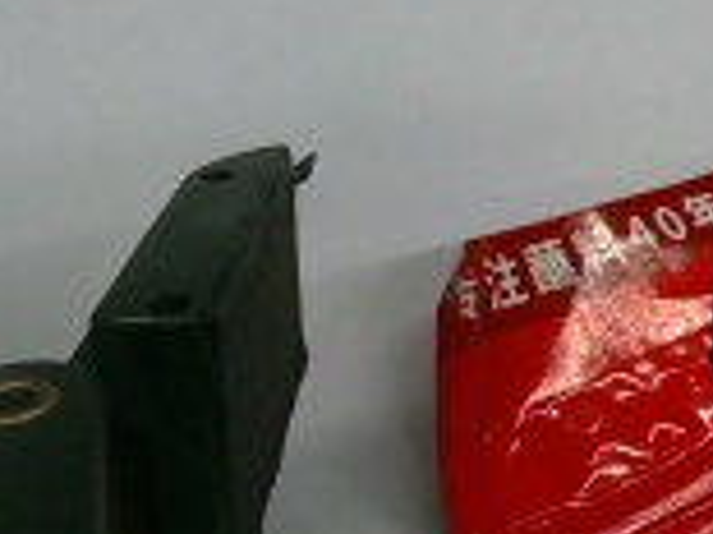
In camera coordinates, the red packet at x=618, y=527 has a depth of 12.4 cm.
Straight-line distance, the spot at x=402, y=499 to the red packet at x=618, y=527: 2.8 cm.
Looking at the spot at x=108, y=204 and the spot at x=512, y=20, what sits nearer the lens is the spot at x=108, y=204.
